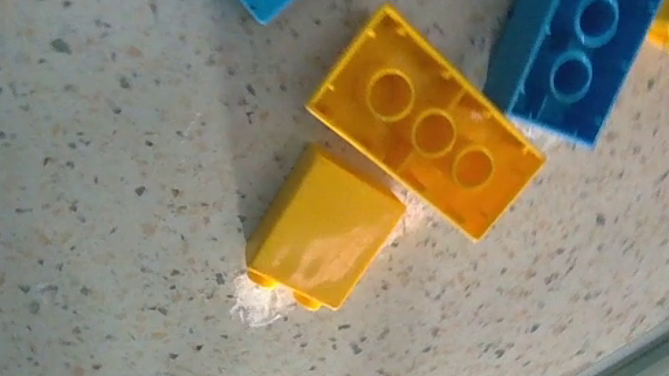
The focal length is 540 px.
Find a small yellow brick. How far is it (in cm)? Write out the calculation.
Location: (325, 228)
Endpoints: (288, 289), (361, 170)
Apparent size = √((361 - 288)² + (289 - 170)²) = 140 px
True size ≈ 4.0 cm
Distance from the camera = focal length · true size / apparent size = 540 · 4.0 / 140 = 15.4 cm
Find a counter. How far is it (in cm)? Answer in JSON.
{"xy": [73, 196], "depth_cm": 14.5}
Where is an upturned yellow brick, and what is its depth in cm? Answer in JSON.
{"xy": [427, 121], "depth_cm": 14.3}
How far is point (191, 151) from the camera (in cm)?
14.9
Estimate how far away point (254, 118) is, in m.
0.149
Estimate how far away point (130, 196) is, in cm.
14.9
